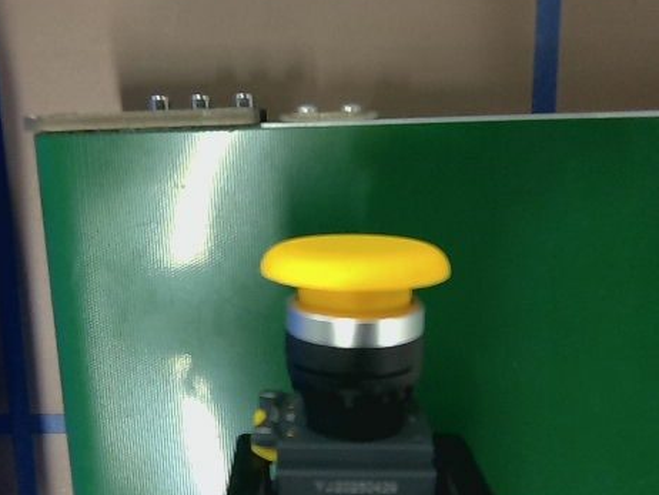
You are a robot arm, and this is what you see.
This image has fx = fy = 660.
Input: what depth is the spot at pixel (509, 324) at
Output: 9.0 inches
Input: Determine whether the spot at pixel (33, 491) or the spot at pixel (106, 129) is closer to the camera.
Output: The spot at pixel (106, 129)
Input: How far is the spot at pixel (164, 472) from where the picture was taken?
Output: 9.5 inches
Input: What's the z-distance of the spot at pixel (173, 344) from the camera?
Output: 9.1 inches
Input: Can you tell me whether the spot at pixel (46, 84) or the spot at pixel (544, 398) is closer to the camera?
Output: The spot at pixel (544, 398)
